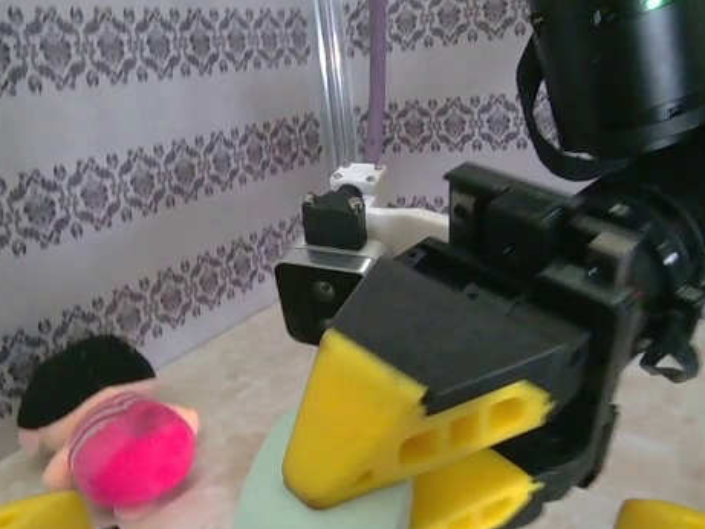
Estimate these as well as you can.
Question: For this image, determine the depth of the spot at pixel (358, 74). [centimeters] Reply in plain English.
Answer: Close to 86.9 cm.

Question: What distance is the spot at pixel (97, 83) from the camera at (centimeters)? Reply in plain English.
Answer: Somewhere near 59.3 cm.

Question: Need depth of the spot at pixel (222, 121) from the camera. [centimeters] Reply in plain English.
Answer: Close to 73.4 cm.

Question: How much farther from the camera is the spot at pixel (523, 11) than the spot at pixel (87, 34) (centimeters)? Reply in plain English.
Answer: Just about 13.9 cm.

